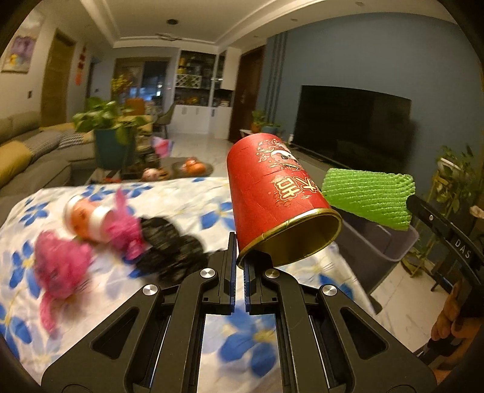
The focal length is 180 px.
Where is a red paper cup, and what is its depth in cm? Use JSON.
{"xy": [272, 196], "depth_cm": 8.8}
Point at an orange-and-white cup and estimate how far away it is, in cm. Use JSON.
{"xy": [88, 214], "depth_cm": 20.3}
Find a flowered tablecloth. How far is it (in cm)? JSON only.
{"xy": [188, 196], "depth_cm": 41.6}
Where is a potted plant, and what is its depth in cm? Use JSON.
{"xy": [108, 139], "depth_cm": 48.0}
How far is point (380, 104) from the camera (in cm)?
116.1
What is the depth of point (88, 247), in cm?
19.5
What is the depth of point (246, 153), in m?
0.120
